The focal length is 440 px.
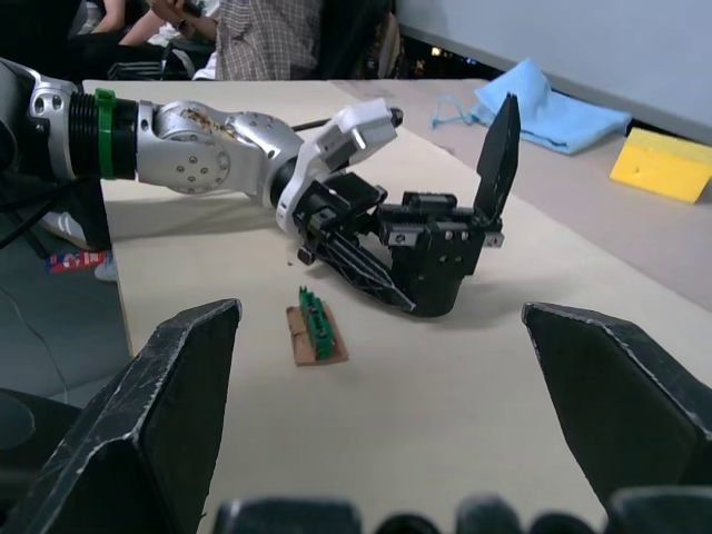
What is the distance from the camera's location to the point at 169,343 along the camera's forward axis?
72mm

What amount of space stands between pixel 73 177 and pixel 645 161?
1.944 feet

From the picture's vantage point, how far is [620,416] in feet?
0.233

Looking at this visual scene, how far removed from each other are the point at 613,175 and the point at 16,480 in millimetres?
644

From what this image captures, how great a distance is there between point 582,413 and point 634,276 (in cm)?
32.0

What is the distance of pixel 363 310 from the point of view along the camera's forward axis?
271 mm

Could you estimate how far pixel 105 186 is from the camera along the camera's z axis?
366 mm

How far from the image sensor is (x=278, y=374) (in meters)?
0.221

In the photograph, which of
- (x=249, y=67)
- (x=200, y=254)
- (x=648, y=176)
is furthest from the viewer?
(x=249, y=67)

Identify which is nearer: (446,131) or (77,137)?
(77,137)

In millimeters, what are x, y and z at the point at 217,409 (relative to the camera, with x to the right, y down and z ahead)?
(-28, 28, 85)

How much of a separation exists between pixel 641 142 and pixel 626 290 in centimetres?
31.3

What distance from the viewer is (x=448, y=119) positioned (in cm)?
66.8

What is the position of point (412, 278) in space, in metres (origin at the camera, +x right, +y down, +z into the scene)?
(0.030, 0.008, 0.256)

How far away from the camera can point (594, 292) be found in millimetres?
322

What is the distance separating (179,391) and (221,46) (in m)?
1.169

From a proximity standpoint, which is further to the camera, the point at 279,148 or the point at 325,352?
the point at 279,148

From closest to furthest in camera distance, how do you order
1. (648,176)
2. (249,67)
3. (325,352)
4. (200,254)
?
1. (325,352)
2. (200,254)
3. (648,176)
4. (249,67)

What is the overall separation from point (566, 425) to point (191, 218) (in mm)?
317

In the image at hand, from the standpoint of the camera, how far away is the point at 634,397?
0.068 metres

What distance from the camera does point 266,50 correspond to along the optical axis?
102.6 cm

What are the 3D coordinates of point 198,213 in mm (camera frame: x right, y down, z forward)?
(-131, -42, 351)

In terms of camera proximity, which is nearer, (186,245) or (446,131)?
(186,245)
